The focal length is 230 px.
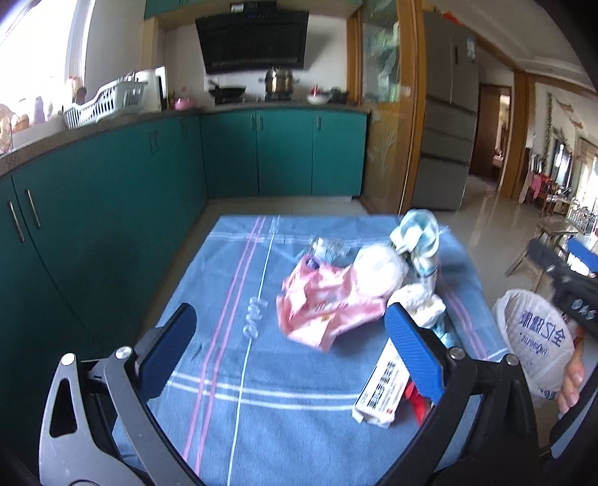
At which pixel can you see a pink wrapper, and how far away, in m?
(321, 303), 0.260 m

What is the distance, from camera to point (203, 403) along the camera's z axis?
185mm

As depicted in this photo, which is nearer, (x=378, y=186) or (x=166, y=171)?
(x=166, y=171)

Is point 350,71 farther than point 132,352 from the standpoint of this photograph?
Yes

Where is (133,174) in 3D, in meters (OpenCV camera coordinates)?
(-0.624, -0.264, 0.735)

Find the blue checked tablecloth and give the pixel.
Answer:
(239,284)

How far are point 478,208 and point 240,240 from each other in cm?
278.7

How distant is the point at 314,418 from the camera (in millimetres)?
178

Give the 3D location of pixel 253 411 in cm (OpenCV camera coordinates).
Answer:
(-3.6, 17.3, 18.4)

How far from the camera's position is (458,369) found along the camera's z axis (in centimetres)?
5.4

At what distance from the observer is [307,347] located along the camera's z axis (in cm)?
25.5

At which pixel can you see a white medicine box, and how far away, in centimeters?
(381, 385), 18.3 centimeters

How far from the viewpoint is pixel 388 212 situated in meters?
1.435

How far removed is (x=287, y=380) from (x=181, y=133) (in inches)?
55.27

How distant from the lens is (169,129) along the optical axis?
1.003 metres

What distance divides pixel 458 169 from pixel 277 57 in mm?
1897

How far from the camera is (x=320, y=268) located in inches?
11.48

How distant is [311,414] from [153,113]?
3.832ft

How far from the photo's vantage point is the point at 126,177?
0.694m

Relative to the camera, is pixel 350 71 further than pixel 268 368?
Yes
